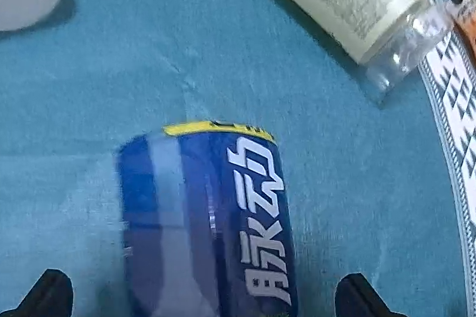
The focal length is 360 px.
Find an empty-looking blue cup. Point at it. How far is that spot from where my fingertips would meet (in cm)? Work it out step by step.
Where the fingertips would meet: at (205, 272), depth: about 13.1 cm
Empty-looking blue cup: at (209, 252), depth: about 10.2 cm
Ahead = object depth - fingertip depth = 10.2 - 13.1 = -2.9 cm
Right of the fingertips: about 0.1 cm
Down from the fingertips: about -1.4 cm
Total distance = sqrt(ahead^2 + right^2 + down^2) = sqrt((-2.9)^2 + 0.1^2 + (-1.4)^2) = 3.2 cm
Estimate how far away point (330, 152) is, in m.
0.186
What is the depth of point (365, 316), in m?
0.089
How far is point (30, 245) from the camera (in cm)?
15.3
